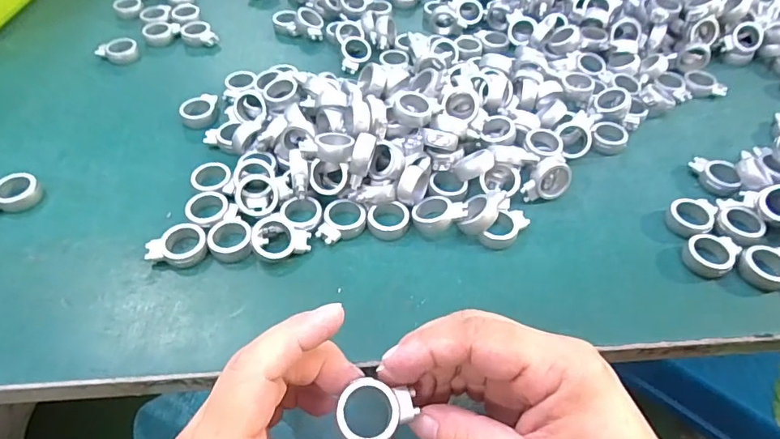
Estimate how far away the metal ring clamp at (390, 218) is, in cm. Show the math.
Endpoints: (366, 221), (409, 221)
True size ≈ 2.7 cm
Apparent size = 409 − 366 = 43 px
Focal length ≈ 490 px
Distance from the camera = focal length × true size ÷ apparent size = 490 × 2.7 ÷ 43 = 30.8 cm
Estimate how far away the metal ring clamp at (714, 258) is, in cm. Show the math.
Endpoints: (681, 251), (740, 251)
True size ≈ 3.6 cm
Apparent size = 740 − 681 = 59 px
Distance from the camera = focal length × true size ÷ apparent size = 490 × 3.6 ÷ 59 = 29.9 cm
